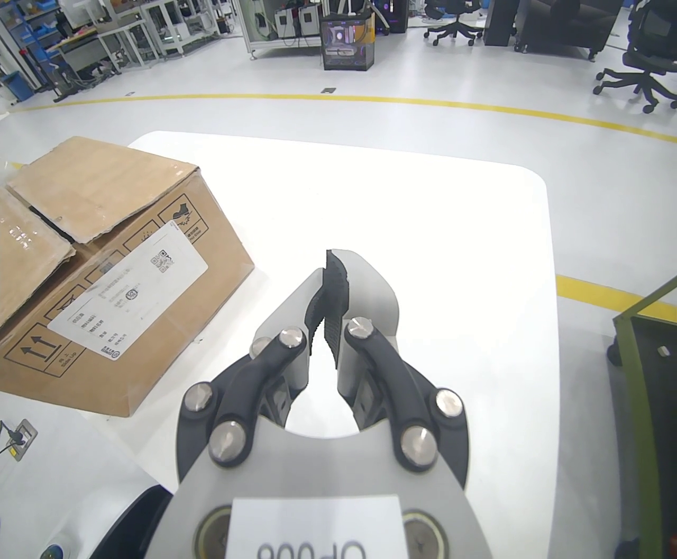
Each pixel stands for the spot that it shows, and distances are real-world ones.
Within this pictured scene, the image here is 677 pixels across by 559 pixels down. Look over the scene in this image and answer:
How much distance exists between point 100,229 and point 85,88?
18.277 ft

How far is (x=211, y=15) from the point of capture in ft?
12.556

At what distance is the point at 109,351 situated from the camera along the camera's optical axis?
0.234 metres

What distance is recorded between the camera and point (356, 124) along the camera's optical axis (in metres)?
1.789

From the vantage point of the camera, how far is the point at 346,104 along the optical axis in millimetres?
1984

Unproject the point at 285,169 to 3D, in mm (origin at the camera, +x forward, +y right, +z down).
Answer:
(511, -89, -199)

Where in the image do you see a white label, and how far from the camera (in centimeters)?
[126,288], 23.0 centimeters

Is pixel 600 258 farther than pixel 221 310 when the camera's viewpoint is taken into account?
Yes

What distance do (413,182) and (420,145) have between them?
1.347m

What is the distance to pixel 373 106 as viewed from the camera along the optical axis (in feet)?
6.261

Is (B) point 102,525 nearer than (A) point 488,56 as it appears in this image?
Yes

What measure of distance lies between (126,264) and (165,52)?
17.113ft

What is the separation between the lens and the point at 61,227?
21.5 centimetres

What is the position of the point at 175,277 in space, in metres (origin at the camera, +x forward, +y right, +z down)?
(0.270, -0.164, 0.009)

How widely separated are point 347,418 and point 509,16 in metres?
3.858

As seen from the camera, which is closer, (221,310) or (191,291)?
(191,291)

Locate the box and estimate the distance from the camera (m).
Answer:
(106, 179), 0.261 m

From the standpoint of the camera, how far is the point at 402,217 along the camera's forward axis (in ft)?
1.295

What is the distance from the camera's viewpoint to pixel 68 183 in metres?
0.269
